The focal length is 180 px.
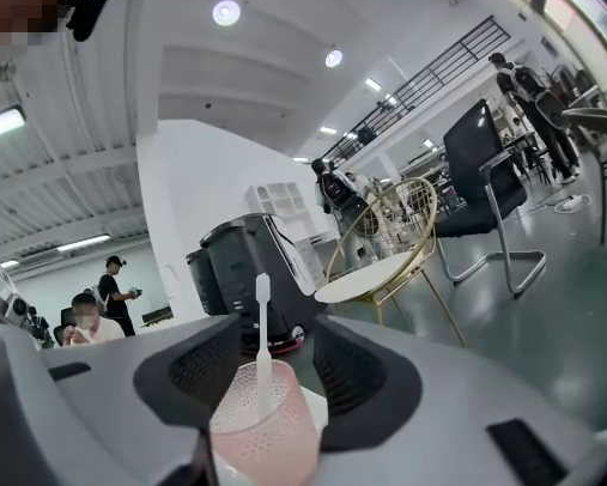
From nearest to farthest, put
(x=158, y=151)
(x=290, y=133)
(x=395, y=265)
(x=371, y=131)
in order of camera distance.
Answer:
(x=395, y=265), (x=158, y=151), (x=371, y=131), (x=290, y=133)

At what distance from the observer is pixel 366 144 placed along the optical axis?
5.44 meters

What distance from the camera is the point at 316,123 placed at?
6.43 m

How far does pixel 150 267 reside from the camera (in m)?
3.35

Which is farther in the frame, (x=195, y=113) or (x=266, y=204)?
(x=195, y=113)

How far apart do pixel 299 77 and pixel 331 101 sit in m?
1.54

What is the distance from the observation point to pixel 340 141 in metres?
5.96

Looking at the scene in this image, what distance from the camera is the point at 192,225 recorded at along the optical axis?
1975 millimetres

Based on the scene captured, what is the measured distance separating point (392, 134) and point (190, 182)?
5.28 metres

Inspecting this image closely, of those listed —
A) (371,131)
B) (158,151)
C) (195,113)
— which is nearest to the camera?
(158,151)

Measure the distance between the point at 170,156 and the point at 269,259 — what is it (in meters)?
2.25

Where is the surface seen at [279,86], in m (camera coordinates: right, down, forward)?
(-0.632, -5.127, 4.684)

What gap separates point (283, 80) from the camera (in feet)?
14.81

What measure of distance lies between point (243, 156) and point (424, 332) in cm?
332.3

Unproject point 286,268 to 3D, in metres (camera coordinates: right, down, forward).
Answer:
(-0.125, 0.197, 1.370)

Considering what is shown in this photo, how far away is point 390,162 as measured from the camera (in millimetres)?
4849

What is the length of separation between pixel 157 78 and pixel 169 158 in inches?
55.32

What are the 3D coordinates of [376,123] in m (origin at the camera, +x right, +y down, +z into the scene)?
(2.387, -3.625, 4.856)

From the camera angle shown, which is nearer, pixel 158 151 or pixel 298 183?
pixel 158 151

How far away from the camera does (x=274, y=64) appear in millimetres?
3812

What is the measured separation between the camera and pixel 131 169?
68.08 inches

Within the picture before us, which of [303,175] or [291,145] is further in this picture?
[291,145]

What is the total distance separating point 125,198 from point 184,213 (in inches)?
63.70
